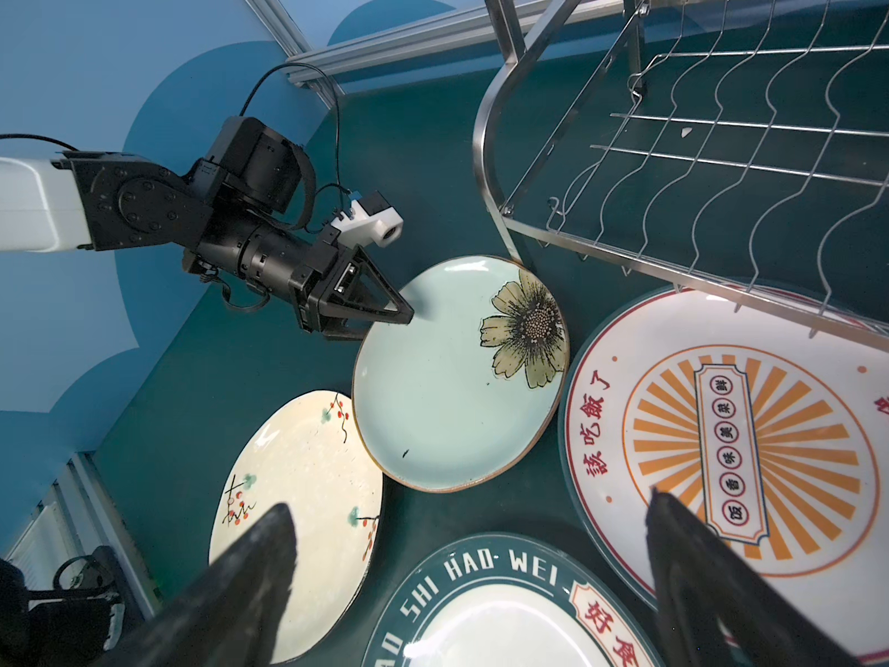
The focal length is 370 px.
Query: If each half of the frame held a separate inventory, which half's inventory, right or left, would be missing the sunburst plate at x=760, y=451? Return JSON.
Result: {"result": "left"}
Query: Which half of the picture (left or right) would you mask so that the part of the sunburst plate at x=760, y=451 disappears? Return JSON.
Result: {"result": "right"}
